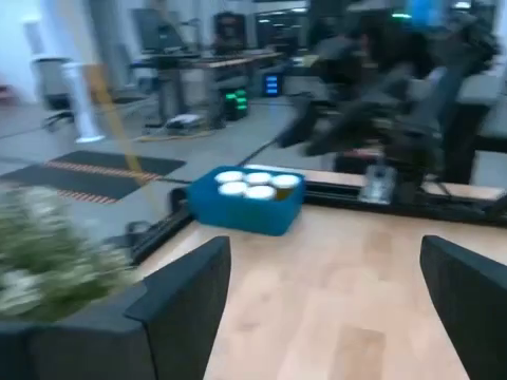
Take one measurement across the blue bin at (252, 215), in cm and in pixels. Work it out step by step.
Physical size ~ 19.5 cm
Edges: (187, 192), (301, 206)
Apparent size = sqrt((301 - 187)**2 + (206 - 192)**2) = 115 px
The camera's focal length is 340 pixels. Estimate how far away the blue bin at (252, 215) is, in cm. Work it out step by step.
Depth = focal length * physical size / apparent size = 340 * 19.5 / 115 = 57.7 cm
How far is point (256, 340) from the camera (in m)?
0.366
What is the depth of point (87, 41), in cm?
454.3
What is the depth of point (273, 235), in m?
0.560
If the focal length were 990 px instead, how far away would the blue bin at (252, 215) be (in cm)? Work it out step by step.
Depth = focal length * physical size / apparent size = 990 * 19.5 / 115 = 167.9 cm
